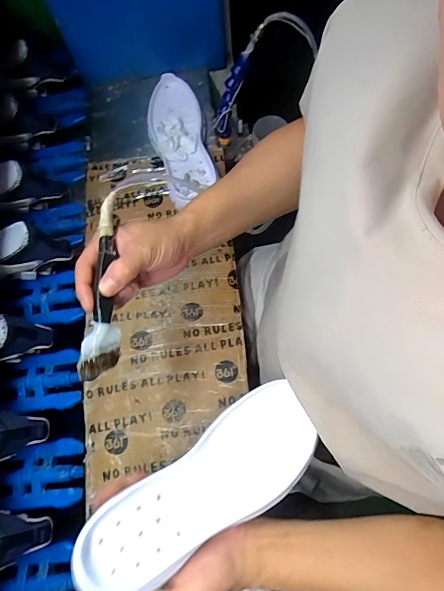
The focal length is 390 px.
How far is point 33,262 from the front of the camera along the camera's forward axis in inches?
24.76

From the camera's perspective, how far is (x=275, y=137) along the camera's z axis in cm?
46.6

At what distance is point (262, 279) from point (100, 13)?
0.601 metres

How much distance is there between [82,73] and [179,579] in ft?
3.065

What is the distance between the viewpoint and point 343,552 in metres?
0.368

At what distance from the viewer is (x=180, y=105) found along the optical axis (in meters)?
0.725

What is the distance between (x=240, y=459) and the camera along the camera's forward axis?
1.328ft

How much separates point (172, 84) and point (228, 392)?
570 mm

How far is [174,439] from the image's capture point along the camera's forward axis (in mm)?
547

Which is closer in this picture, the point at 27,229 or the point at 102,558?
the point at 102,558

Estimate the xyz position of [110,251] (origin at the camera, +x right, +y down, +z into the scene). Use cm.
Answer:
(-10.8, -4.2, 37.4)

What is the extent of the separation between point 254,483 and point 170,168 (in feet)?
1.689

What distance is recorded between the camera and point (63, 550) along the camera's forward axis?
0.548m

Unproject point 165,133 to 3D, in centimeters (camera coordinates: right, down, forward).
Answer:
(-10.1, -28.8, 68.5)

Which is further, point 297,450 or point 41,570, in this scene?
point 41,570

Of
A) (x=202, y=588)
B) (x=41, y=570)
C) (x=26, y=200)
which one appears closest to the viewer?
(x=202, y=588)

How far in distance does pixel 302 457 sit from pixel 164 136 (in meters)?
0.558

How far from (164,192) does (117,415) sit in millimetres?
374

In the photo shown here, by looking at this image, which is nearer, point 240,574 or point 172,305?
point 240,574

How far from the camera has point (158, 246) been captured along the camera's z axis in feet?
1.242

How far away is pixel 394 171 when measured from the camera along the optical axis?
0.709 feet

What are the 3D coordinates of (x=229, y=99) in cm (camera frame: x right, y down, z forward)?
(1.2, -32.2, 63.6)

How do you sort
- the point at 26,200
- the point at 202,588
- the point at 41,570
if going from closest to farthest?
1. the point at 202,588
2. the point at 41,570
3. the point at 26,200
